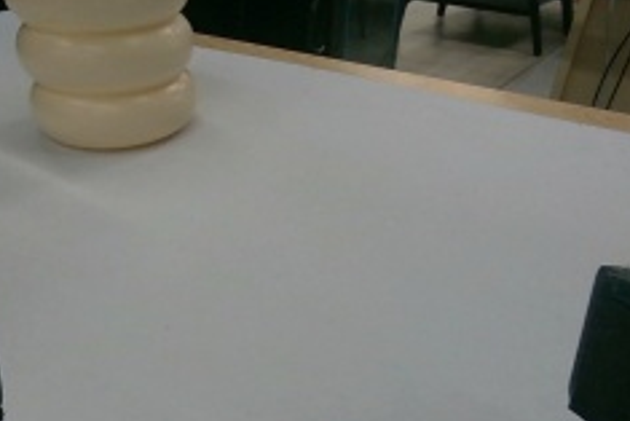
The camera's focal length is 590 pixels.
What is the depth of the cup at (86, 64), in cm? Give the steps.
Actual size ≈ 9.1 cm
Opposite edges: (22, 64), (186, 64)
Size in the image = 186 - 22 = 164 px
Depth = focal length · actual size / size in the image = 590 · 9.1 / 164 = 32.7 cm
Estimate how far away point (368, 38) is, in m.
1.790
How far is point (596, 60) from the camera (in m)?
1.306
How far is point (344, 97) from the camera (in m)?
0.417
